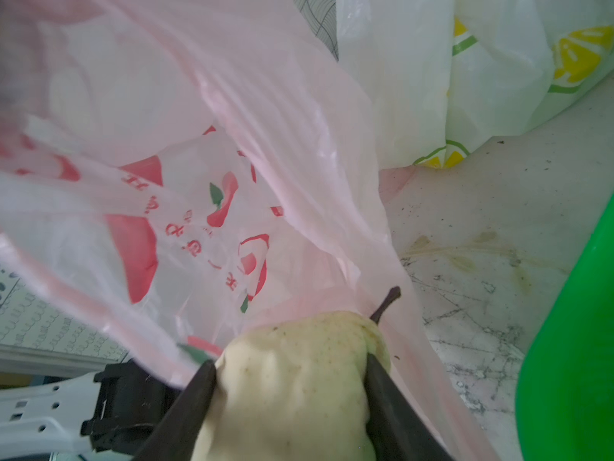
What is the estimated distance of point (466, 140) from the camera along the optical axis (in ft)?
0.876

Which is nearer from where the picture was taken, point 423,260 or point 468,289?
point 468,289

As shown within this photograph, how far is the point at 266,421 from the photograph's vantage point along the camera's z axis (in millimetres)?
69

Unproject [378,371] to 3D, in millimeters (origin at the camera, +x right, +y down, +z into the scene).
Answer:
(23, 43, 88)

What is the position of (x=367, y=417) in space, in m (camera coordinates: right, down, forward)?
(0.017, 0.050, 0.077)

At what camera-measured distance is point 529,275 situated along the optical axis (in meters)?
0.232

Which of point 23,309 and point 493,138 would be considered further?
point 23,309

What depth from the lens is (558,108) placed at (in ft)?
0.794

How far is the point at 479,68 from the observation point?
21.9cm

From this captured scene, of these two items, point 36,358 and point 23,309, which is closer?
point 23,309

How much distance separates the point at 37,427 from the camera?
0.235 metres

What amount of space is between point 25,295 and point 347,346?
2.173 feet

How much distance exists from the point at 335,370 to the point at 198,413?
41mm

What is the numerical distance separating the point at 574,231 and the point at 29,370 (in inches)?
34.16

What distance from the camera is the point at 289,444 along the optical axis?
66 millimetres

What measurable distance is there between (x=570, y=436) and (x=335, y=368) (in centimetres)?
12.8

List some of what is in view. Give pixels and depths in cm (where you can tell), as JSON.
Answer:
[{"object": "cream pear", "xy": [296, 380], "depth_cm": 7.5}, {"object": "pink bag", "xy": [176, 180]}]

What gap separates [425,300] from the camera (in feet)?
0.883
